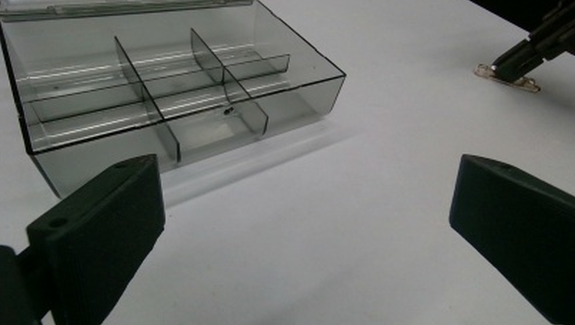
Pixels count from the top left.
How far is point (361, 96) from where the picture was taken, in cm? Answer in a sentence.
The camera is separated from point (361, 96) by 28.4 cm.
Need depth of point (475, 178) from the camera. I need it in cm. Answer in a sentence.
Point (475, 178) lies at roughly 8.3 cm from the camera.
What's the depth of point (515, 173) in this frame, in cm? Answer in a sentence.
The distance from the camera to point (515, 173) is 7.7 cm.
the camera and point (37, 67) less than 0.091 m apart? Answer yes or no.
no
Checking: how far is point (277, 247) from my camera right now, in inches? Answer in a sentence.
From where the picture was taken, point (277, 247) is about 6.7 in away.
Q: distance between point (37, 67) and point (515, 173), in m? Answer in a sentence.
The estimated distance from point (515, 173) to point (37, 67) is 0.272 m.
